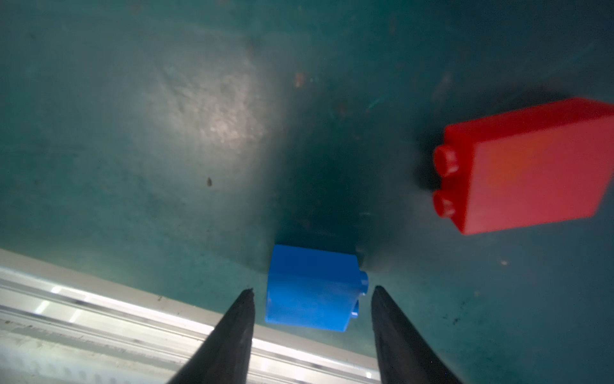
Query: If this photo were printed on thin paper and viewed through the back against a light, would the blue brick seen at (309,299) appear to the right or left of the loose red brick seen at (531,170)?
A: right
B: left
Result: A
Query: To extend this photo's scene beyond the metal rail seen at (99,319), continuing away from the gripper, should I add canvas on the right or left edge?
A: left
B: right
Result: A
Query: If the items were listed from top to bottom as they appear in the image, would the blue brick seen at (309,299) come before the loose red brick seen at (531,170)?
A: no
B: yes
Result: A
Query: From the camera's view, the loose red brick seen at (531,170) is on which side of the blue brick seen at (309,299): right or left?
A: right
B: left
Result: A
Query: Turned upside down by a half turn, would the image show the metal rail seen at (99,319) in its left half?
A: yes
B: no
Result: B
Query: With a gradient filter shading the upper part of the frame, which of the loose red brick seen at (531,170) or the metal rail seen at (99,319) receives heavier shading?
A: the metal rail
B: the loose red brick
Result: B
